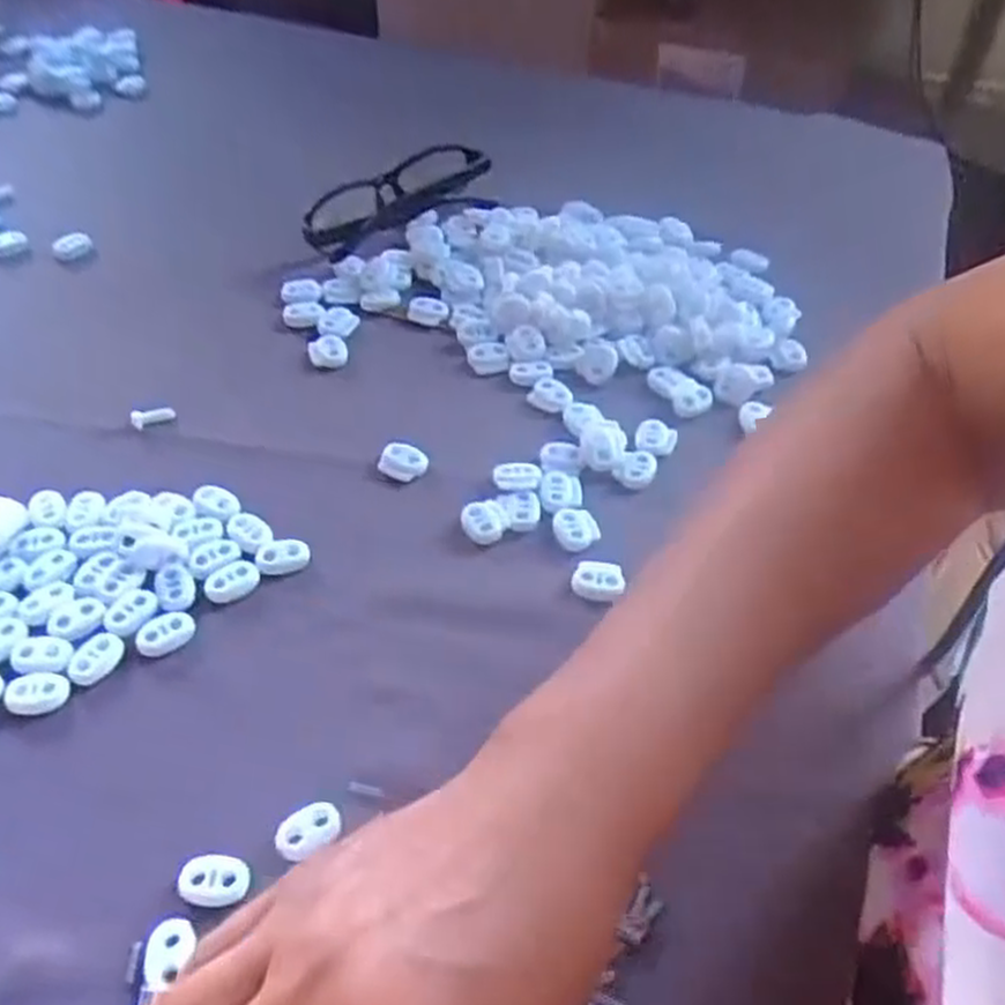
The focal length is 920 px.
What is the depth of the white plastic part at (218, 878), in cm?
30.4
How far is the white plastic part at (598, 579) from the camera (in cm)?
39.0
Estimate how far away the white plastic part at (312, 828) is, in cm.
31.8
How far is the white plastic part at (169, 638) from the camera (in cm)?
36.7
